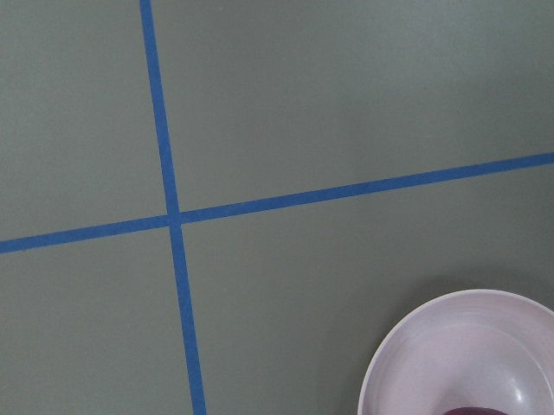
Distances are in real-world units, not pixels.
Q: What is the Euclidean distance between the spot at 282,269 and the spot at 75,188?
A: 7.5 in
Q: Which is the far one, the spot at 215,99 or the spot at 395,334?
A: the spot at 215,99
Q: What's the camera depth reading for the spot at 408,178?
A: 14.0 in
Q: How far is the spot at 215,99 to the spot at 408,178?
A: 7.3 in
Q: Under 6 in from the camera, the spot at 126,135? (Y/N)
A: N
Q: Estimate how far the spot at 126,135 lies from the spot at 395,334 in the physical scene.
A: 11.0 in
Q: How far does the camera sit from the spot at 282,269?
A: 13.4 in
Q: The spot at 293,143 closer than 30 in to the lens? (Y/N)
A: Y
